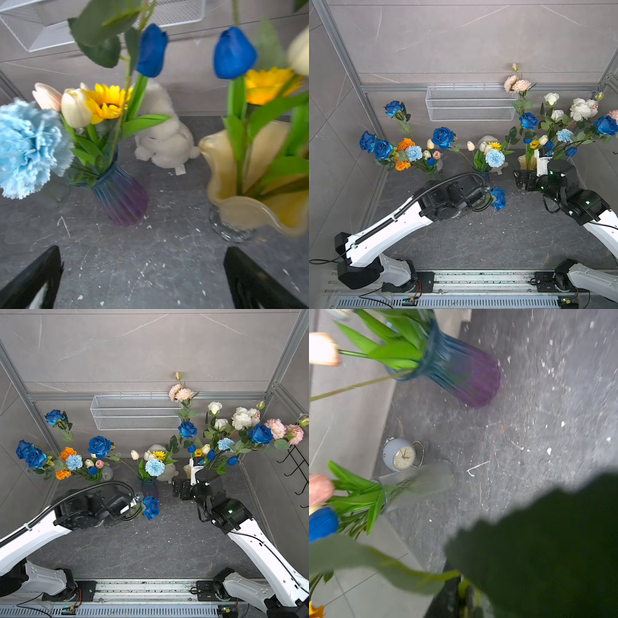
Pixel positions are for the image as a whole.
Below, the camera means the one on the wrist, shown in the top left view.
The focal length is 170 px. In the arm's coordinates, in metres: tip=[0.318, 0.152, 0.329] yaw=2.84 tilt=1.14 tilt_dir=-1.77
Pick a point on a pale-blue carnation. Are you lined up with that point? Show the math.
Pale-blue carnation: pixel (21, 147)
Going straight down, the gripper lands at: (180, 287)
Offset right in the picture ≈ -0.084 m
Offset up in the picture ≈ 0.058 m
Picture right, in the arm's axes = (cos(yaw), sin(yaw)) = (cos(2.84), sin(2.84)) = (-0.955, 0.297)
Picture up, in the arm's axes = (-sin(yaw), cos(yaw)) = (-0.297, -0.955)
Move = offset right * picture right + offset up * picture up = -0.084 * (-0.955, 0.297) + 0.058 * (-0.297, -0.955) = (0.063, -0.080) m
New position = tip + move = (0.318, 0.152) + (0.063, -0.080) = (0.381, 0.072) m
Length of the move = sqrt(0.063^2 + (-0.080)^2) = 0.102 m
Lined up (within 0.02 m)? 0.102 >= 0.02, so no
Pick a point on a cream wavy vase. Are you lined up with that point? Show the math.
Cream wavy vase: pixel (255, 211)
Going straight down, the gripper lands at: (180, 287)
Offset right in the picture ≈ 0.100 m
Offset up in the picture ≈ 0.053 m
Picture right, in the arm's axes = (cos(yaw), sin(yaw)) = (cos(2.84), sin(2.84)) = (-0.955, 0.297)
Picture up, in the arm's axes = (-sin(yaw), cos(yaw)) = (-0.297, -0.955)
Move = offset right * picture right + offset up * picture up = 0.100 * (-0.955, 0.297) + 0.053 * (-0.297, -0.955) = (-0.111, -0.021) m
New position = tip + move = (0.318, 0.152) + (-0.111, -0.021) = (0.207, 0.131) m
Length of the move = sqrt((-0.111)^2 + (-0.021)^2) = 0.113 m
Lined up (within 0.02 m)? 0.113 >= 0.02, so no
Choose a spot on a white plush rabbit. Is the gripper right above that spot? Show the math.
White plush rabbit: pixel (162, 139)
Going straight down, the gripper lands at: (180, 287)
Offset right in the picture ≈ -0.004 m
Offset up in the picture ≈ 0.222 m
Picture right, in the arm's axes = (cos(yaw), sin(yaw)) = (cos(2.84), sin(2.84)) = (-0.955, 0.297)
Picture up, in the arm's axes = (-sin(yaw), cos(yaw)) = (-0.297, -0.955)
Move = offset right * picture right + offset up * picture up = -0.004 * (-0.955, 0.297) + 0.222 * (-0.297, -0.955) = (-0.062, -0.213) m
New position = tip + move = (0.318, 0.152) + (-0.062, -0.213) = (0.256, -0.061) m
Length of the move = sqrt((-0.062)^2 + (-0.213)^2) = 0.222 m
Lined up (within 0.02 m)? 0.222 >= 0.02, so no
